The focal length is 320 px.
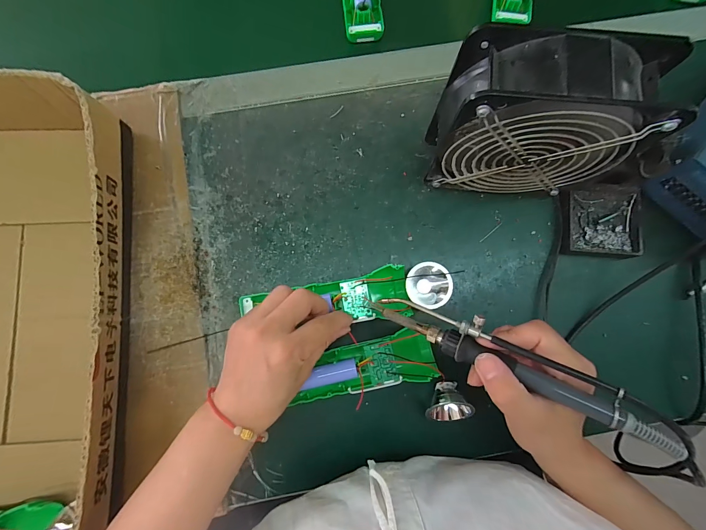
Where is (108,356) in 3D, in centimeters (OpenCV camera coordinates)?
(-20.4, 7.6, 27.1)

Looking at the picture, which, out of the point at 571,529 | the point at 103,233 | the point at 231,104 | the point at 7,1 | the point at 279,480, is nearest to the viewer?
the point at 571,529

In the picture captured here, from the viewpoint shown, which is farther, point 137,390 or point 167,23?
point 167,23

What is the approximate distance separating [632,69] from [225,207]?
1.124 feet

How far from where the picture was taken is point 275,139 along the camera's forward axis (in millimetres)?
339

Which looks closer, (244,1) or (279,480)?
(279,480)

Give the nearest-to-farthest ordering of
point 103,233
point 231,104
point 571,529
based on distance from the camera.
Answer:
point 571,529
point 103,233
point 231,104

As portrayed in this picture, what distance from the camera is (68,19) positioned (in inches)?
16.56

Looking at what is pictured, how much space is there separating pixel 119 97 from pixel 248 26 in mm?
286

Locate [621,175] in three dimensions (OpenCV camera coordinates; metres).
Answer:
(0.246, -0.082, 0.289)

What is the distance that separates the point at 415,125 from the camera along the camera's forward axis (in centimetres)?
33.9

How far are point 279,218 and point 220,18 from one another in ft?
1.265

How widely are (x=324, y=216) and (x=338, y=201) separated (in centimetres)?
2.2

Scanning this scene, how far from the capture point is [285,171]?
13.33 inches

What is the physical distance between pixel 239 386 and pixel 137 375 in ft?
0.486

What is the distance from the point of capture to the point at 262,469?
0.303 m

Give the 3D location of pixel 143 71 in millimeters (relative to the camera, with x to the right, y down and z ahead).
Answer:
(-311, -288, 486)

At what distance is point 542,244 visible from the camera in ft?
1.073

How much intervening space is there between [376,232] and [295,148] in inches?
4.86

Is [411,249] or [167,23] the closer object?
[411,249]

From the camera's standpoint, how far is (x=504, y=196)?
1.075 feet

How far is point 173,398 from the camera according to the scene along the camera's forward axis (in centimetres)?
30.8

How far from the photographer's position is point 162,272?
0.321m
